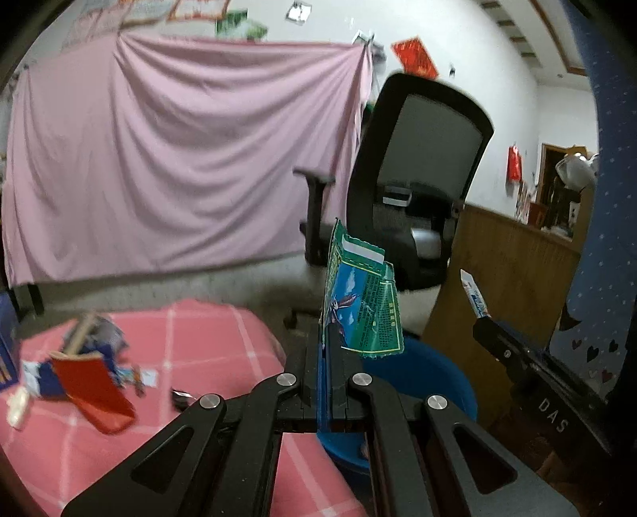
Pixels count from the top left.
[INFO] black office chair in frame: true
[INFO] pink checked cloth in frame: true
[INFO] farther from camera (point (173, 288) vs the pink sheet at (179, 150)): point (173, 288)
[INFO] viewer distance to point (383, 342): 13 cm
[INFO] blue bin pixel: (433, 374)
